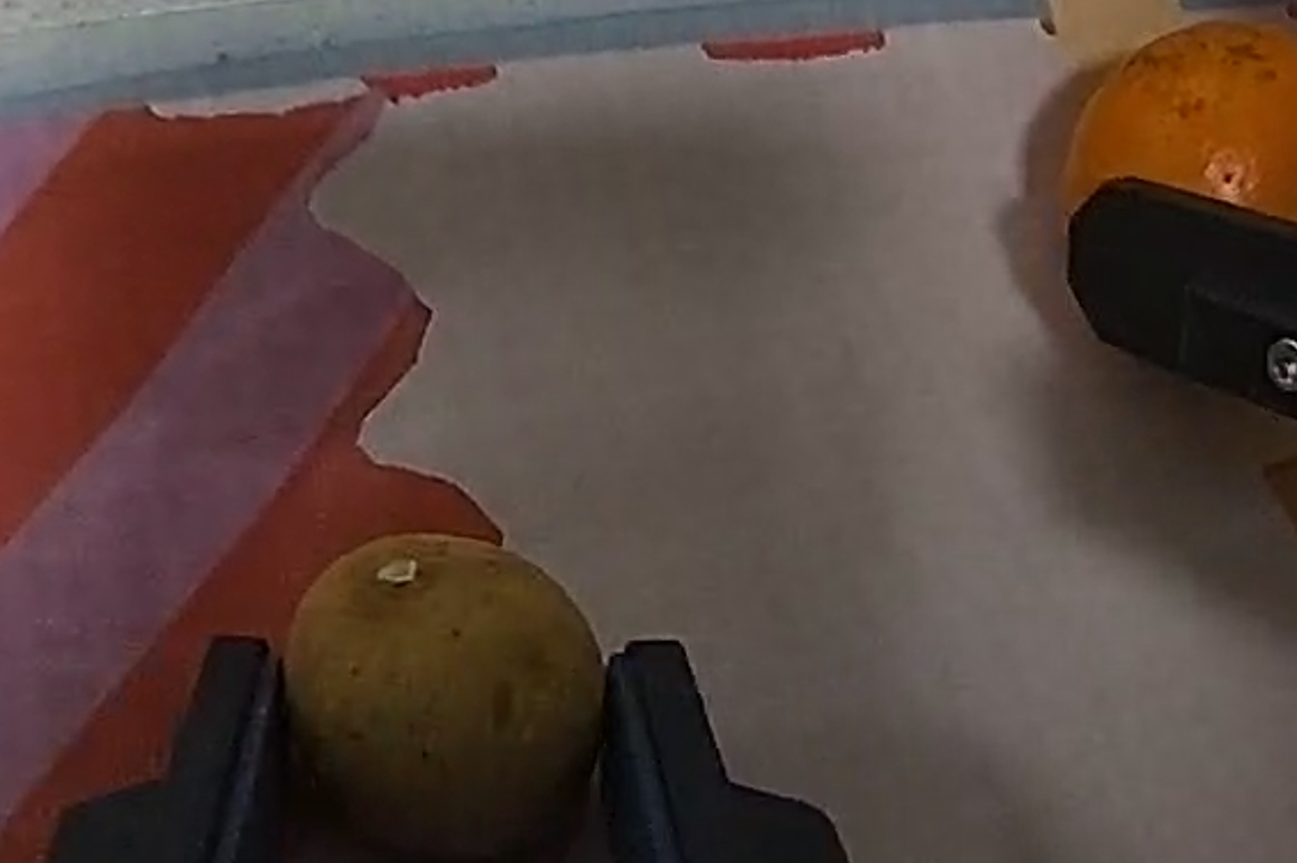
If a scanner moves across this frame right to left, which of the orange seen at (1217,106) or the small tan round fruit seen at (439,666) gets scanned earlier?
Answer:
the orange
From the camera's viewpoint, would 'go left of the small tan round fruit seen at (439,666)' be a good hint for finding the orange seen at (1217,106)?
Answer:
no
